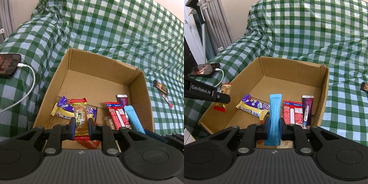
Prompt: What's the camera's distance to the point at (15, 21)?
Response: 556 millimetres

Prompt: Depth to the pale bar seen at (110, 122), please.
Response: 300 millimetres

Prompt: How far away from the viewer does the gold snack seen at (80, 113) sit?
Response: 149 millimetres

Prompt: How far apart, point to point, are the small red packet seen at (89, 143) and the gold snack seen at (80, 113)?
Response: 158 millimetres

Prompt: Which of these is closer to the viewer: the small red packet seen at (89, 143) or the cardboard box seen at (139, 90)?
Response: The small red packet

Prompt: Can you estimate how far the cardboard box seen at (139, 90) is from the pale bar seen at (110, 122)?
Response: 158 millimetres

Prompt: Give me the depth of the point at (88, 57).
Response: 353 millimetres

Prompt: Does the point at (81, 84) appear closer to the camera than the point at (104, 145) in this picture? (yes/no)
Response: No

